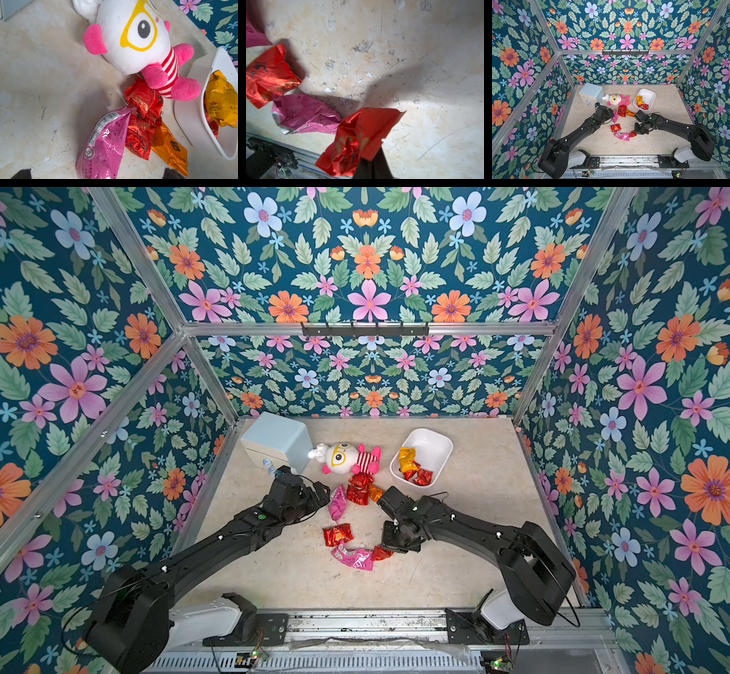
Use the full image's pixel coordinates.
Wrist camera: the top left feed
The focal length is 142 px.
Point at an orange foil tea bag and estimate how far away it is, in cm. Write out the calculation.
Pixel: (170, 153)
Endpoints: (162, 159), (180, 143)
Span in the image = sqrt((180 - 162)^2 + (159 - 143)^2) = 24 px
Physical span: about 4.2 cm
Depth = focal length * physical span / span in the image = 142 * 4.2 / 24 = 24.8 cm
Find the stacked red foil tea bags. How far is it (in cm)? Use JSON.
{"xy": [143, 104], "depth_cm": 23.4}
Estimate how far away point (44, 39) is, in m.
0.20
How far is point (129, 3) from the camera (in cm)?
18.0
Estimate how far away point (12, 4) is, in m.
0.16
